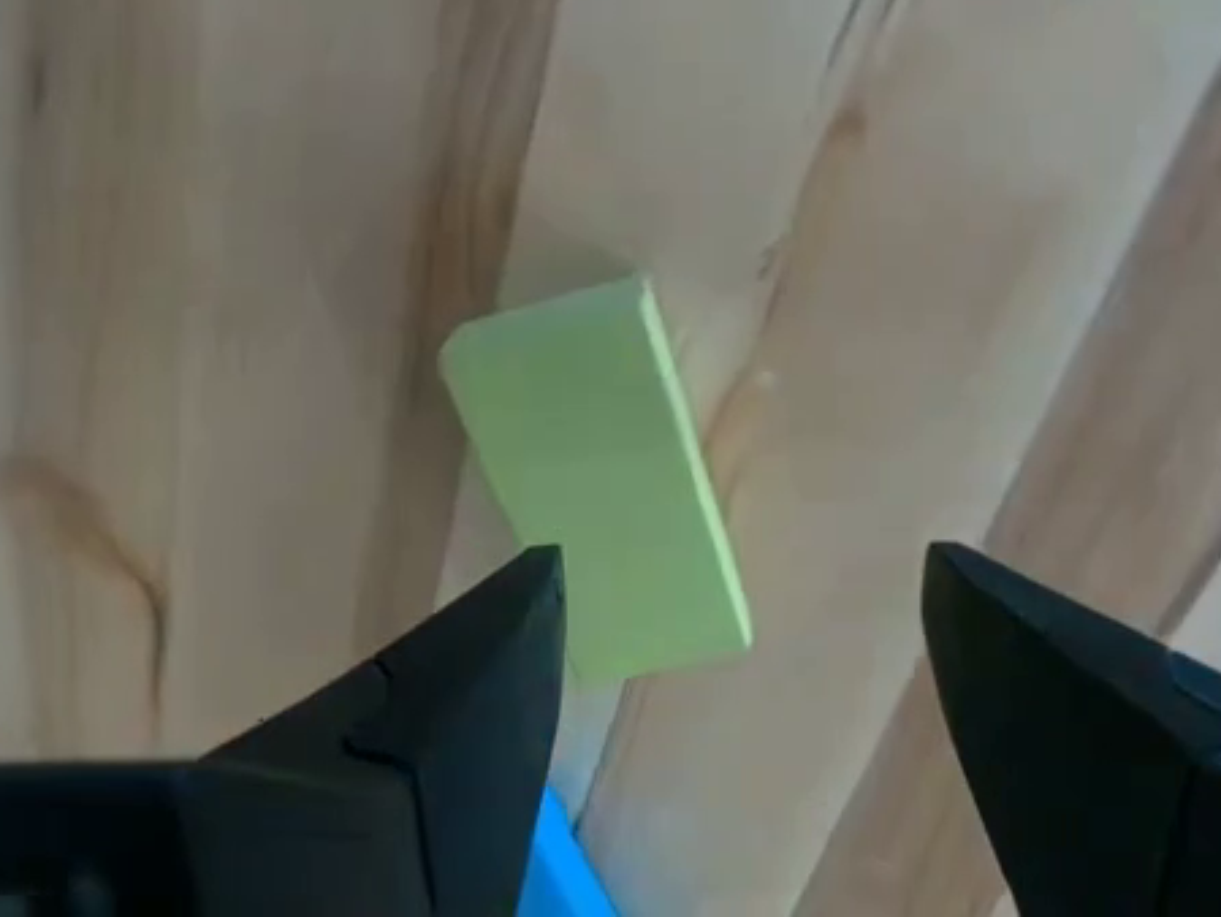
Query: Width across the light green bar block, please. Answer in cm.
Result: 2.9
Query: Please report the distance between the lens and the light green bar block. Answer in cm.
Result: 12.4
